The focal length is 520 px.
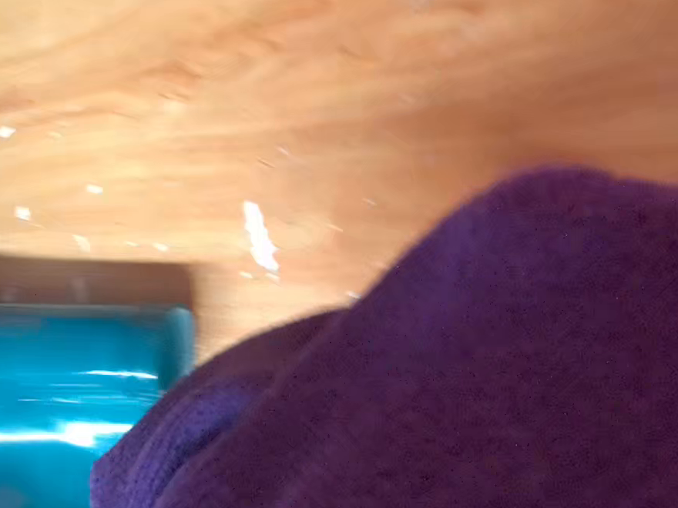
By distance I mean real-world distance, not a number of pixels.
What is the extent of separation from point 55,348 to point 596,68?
8.83 inches

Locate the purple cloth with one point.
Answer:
(540, 475)

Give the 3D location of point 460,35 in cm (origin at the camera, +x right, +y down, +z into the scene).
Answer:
(4.0, -7.2, 20.5)

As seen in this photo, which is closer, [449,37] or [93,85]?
[449,37]

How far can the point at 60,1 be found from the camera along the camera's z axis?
24.8 cm

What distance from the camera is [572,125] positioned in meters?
0.197

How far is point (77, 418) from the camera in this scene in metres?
0.201

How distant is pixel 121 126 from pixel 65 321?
92mm

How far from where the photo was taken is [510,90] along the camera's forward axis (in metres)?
0.201

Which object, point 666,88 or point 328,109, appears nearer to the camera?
point 666,88

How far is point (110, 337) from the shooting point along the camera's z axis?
202mm

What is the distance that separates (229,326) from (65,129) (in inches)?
5.14

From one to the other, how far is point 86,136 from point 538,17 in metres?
0.198

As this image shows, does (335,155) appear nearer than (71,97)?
Yes

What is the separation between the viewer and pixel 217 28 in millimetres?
227

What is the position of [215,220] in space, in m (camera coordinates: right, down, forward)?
(-0.057, -0.014, 0.229)

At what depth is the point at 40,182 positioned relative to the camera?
0.253 metres

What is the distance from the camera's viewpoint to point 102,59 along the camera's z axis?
9.54 inches
